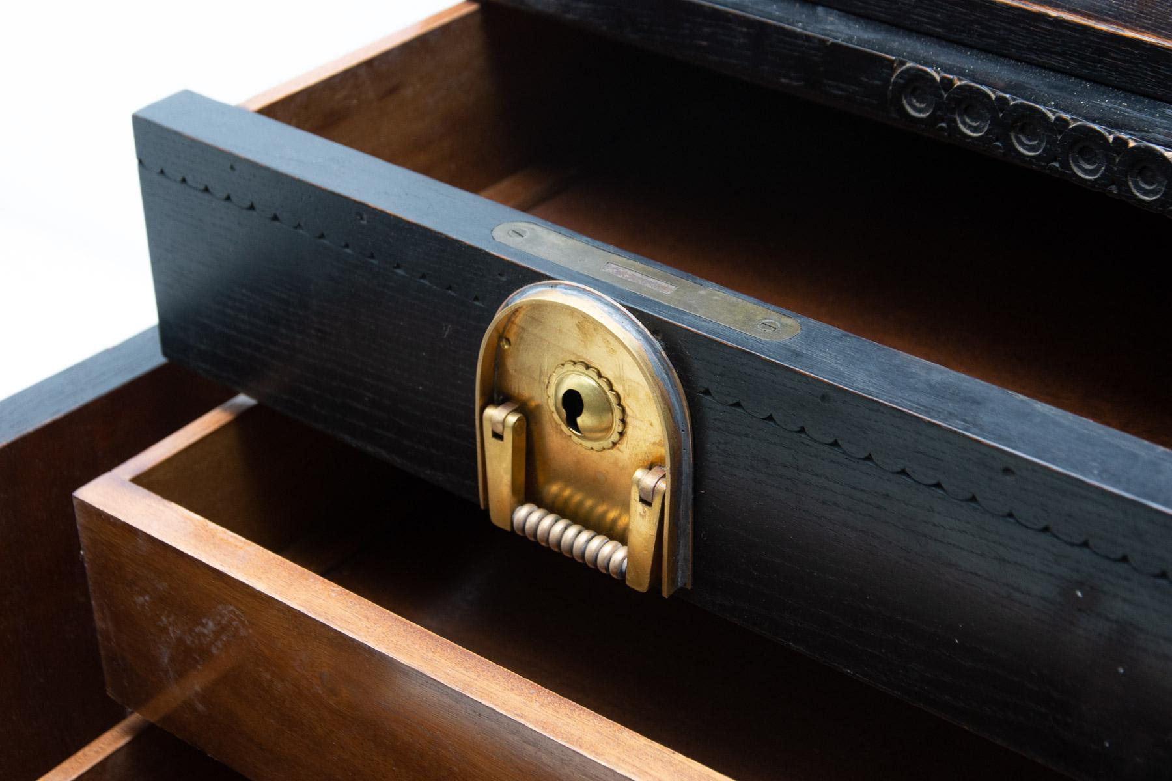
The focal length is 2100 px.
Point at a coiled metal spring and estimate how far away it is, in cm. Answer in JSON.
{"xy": [572, 540], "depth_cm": 63.3}
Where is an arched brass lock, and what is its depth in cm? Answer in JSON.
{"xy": [586, 435], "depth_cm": 61.9}
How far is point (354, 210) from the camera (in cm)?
63.9
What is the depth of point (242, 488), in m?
0.743
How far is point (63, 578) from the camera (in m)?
0.765
